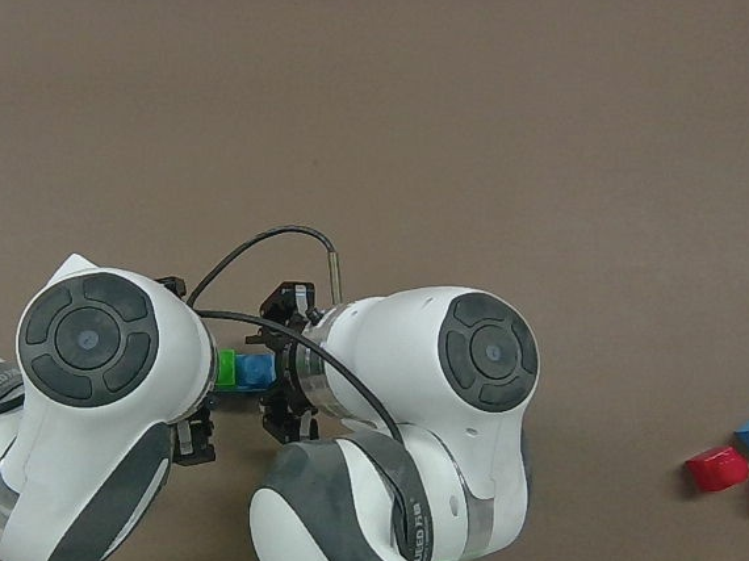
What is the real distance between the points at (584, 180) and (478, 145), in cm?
10.8
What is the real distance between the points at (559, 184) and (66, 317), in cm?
58.6
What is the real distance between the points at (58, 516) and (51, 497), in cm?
1.2
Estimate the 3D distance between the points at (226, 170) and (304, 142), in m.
0.08
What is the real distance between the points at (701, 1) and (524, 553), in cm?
57.1
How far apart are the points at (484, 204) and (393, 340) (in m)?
0.39
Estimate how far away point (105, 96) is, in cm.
88.9
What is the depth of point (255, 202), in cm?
87.8
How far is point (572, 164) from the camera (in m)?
0.88
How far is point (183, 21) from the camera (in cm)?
89.4
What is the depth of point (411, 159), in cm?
88.2
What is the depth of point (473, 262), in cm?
87.5
